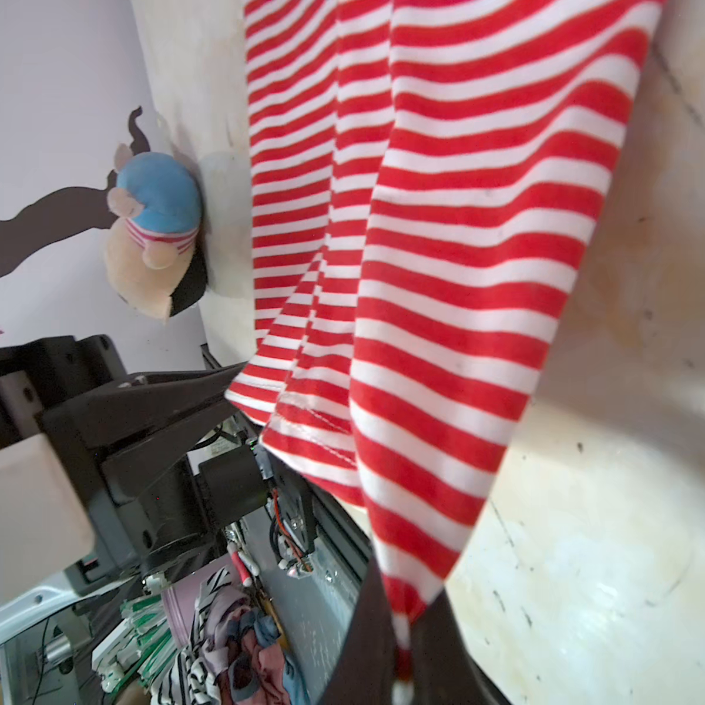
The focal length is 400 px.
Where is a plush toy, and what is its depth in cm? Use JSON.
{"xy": [157, 272], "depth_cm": 42.0}
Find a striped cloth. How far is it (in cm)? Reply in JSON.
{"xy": [439, 118], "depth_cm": 11.0}
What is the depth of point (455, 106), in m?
0.108
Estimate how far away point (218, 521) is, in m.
0.372
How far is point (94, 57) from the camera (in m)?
0.512
